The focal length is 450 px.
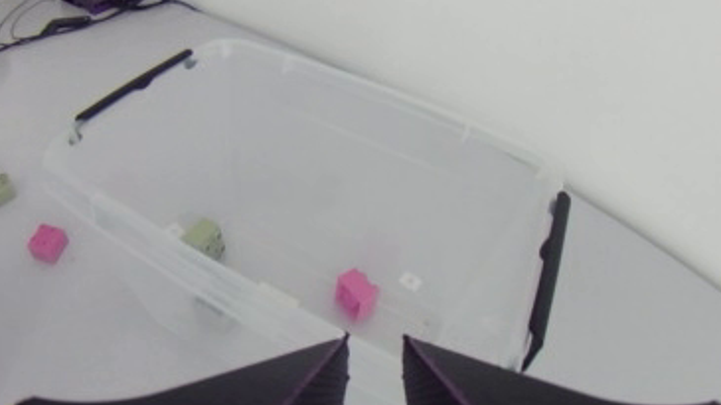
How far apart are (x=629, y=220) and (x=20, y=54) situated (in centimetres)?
107.7

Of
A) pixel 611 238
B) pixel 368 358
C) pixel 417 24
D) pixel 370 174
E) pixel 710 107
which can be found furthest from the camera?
pixel 417 24

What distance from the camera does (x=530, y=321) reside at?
17.5 centimetres

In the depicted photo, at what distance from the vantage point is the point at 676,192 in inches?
18.17

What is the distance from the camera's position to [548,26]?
46.8 centimetres

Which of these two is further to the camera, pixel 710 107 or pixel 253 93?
pixel 710 107

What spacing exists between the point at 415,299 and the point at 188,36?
622mm

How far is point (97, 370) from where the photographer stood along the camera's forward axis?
30.0 cm

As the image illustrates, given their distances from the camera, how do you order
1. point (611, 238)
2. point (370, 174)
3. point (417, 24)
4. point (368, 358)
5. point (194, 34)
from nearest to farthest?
point (368, 358), point (370, 174), point (611, 238), point (417, 24), point (194, 34)

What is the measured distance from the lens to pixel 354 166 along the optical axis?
1.116ft

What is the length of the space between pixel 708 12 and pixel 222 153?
513 mm

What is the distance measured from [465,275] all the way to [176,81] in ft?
0.879

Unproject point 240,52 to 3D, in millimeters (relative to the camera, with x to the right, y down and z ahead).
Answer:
(-95, -119, 333)

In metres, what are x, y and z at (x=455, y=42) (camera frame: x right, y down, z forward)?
(0.122, -0.211, 0.553)

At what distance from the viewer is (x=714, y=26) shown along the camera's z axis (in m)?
0.341

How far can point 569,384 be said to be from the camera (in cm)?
34.7

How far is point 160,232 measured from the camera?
191 mm

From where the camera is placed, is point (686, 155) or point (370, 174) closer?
point (370, 174)

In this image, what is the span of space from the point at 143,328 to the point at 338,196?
200 mm

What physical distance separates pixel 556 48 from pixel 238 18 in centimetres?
56.1

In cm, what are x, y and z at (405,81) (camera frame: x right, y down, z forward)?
(6.4, -17.5, 63.2)

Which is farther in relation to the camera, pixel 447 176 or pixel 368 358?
pixel 447 176

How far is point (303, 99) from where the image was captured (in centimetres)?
33.1
